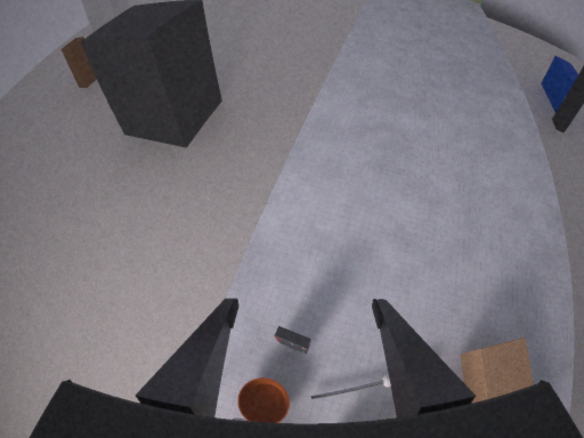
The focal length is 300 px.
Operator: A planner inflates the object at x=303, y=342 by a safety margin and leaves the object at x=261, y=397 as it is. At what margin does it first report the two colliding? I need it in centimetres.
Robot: about 4 centimeters
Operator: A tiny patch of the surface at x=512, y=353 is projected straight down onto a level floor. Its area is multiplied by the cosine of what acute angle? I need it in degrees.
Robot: about 0 deg
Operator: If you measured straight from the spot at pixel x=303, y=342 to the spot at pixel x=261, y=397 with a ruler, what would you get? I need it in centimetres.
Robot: about 9 centimeters
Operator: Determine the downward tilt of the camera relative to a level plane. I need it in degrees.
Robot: about 59 deg
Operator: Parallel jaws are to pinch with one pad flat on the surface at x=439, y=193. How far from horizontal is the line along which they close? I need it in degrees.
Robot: about 90 deg
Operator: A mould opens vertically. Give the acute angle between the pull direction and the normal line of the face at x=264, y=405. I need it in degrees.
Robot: about 0 deg
